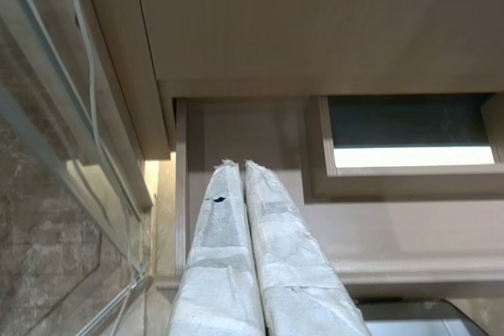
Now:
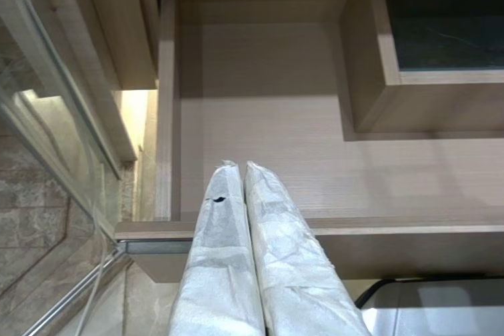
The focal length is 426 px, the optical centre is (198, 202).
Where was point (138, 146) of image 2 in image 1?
[153, 194]
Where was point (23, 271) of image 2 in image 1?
[67, 292]
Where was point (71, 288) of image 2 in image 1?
[104, 305]
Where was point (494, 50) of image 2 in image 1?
[418, 131]
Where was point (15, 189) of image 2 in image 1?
[59, 228]
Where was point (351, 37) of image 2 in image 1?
[310, 129]
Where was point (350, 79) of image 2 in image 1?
[310, 158]
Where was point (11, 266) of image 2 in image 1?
[58, 288]
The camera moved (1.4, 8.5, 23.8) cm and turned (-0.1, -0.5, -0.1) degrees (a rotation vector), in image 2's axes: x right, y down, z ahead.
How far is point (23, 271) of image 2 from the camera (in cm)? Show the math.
Same point in image 1: (67, 292)
Lens distortion: small
With the camera's turn undone = (67, 292) rotated by (0.1, 0.5, 0.1) degrees = (71, 291)
Disparity in x = 71 - 23 = 48 px
Pixels from centre = 71 - 198 = -127 px
Depth = (focal length * move right - pixels from centre * move ahead) / disparity = (426 * 1.4 - (-127) * 23.8) / 48 = (596.4 - (-3022.6)) / 48 = 3619 / 48 = 75.4 cm
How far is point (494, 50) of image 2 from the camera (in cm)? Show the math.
Same point in image 1: (418, 131)
Lens distortion: too large to triangulate
Estimated depth ~ 64.4 cm
